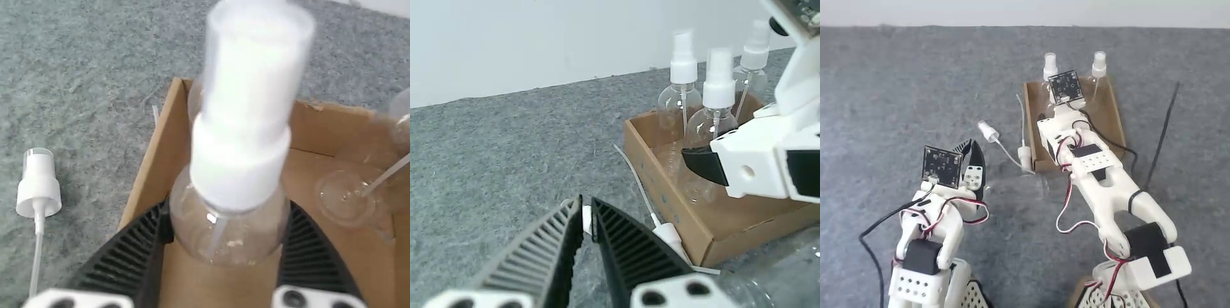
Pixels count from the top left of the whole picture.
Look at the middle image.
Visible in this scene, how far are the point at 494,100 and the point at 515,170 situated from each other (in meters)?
0.124

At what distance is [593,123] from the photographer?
1.085ft

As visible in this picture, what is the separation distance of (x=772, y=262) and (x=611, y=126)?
0.198 meters

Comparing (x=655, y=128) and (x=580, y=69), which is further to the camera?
(x=580, y=69)

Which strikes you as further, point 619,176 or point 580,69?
point 580,69

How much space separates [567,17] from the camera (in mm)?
376

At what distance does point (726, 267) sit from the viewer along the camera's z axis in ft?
0.718

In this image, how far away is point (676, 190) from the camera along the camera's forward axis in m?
0.215

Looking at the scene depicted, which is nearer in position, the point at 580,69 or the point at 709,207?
the point at 709,207

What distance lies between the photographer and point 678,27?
16.31 inches

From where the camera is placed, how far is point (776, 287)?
211 millimetres

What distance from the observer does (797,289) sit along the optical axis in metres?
0.211

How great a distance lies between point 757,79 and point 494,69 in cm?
31.3

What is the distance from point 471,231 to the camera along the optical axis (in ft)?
0.739

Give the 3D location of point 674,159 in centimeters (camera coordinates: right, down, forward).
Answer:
(6.4, 0.7, 28.5)

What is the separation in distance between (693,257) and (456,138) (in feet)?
0.854

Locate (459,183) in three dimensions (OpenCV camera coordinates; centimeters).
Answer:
(-13.4, 2.8, 26.1)
